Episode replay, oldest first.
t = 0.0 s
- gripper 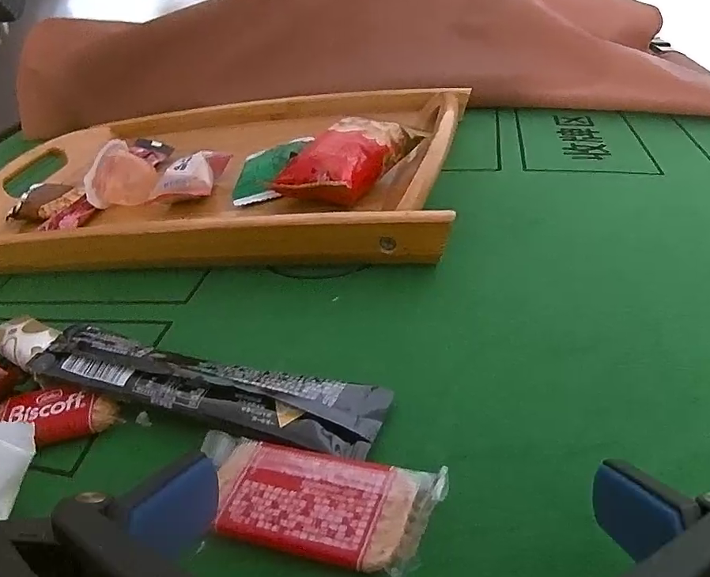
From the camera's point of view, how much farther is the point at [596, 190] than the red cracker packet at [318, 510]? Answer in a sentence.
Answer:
The point at [596, 190] sits 17.7 centimeters further back.
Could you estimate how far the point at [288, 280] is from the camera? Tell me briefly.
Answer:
28.8 centimeters or so.
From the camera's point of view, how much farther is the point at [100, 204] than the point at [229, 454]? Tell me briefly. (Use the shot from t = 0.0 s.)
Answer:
18.5 centimeters behind.
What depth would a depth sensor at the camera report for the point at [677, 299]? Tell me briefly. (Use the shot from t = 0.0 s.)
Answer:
Close to 23.4 centimeters.
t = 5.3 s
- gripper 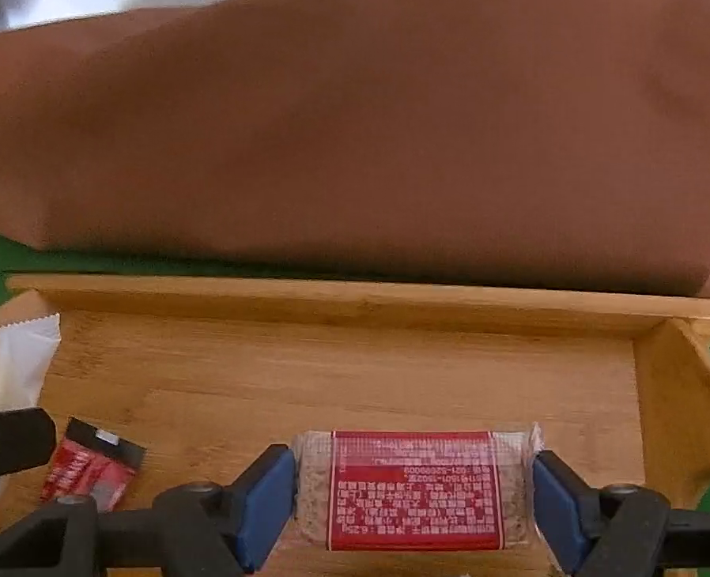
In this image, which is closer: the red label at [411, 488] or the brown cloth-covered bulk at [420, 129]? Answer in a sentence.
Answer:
The red label is closer.
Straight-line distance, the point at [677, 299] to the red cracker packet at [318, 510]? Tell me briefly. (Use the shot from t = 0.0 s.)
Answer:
Approximately 18.1 centimeters.
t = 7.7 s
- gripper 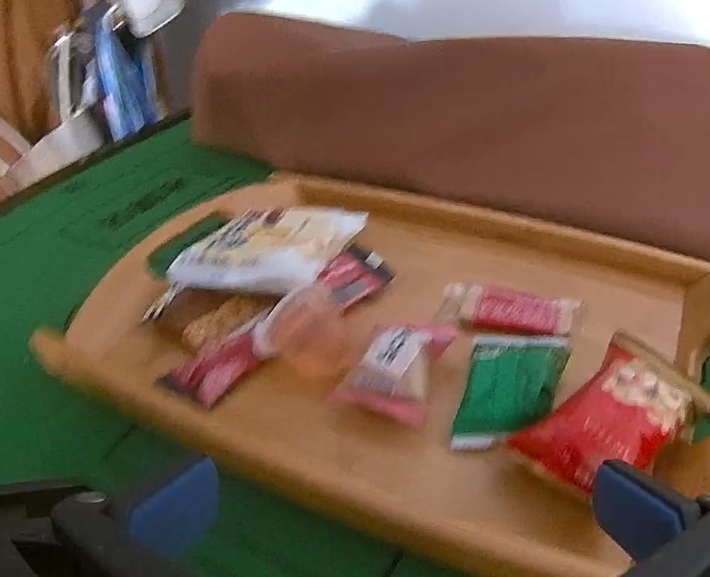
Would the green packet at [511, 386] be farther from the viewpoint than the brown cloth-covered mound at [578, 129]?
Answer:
no
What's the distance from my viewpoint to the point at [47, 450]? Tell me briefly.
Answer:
Around 27.8 centimeters.
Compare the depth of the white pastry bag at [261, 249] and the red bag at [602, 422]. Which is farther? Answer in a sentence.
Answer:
It's the white pastry bag.
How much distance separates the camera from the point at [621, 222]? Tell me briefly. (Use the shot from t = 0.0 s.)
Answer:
Approximately 29.9 centimeters.
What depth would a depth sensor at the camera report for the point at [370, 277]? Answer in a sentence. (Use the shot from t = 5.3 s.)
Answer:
The point at [370, 277] sits about 29.6 centimeters away.
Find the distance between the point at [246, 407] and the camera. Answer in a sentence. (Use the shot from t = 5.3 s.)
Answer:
I'd say 23.4 centimeters.
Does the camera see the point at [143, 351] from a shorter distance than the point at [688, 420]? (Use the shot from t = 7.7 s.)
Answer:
no
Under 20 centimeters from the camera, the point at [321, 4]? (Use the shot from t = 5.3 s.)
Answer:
no
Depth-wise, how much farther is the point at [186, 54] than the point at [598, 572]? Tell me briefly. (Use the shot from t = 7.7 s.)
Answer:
About 107.2 centimeters further away.
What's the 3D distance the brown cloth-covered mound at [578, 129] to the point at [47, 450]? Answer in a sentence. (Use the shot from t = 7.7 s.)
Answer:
They're about 44.1 centimeters apart.
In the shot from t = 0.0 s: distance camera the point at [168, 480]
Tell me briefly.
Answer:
About 10.7 centimeters from the camera.
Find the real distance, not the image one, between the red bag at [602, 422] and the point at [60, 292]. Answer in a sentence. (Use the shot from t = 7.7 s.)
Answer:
They're about 38.5 centimeters apart.
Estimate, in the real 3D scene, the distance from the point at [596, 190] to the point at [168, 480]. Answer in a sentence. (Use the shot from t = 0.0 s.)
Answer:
They're about 31.1 centimeters apart.
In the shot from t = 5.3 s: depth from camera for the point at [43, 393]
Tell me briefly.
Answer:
Roughly 25.9 centimeters.
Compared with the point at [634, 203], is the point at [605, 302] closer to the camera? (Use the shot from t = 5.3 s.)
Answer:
yes
